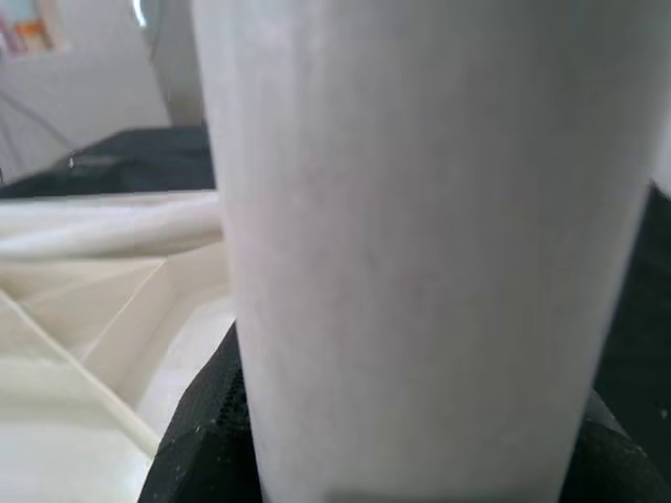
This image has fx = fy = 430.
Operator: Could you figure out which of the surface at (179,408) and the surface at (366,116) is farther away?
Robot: I'd go with the surface at (179,408).
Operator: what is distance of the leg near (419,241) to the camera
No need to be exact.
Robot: Roughly 46 mm.
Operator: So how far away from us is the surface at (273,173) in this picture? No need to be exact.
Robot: Around 49 mm.
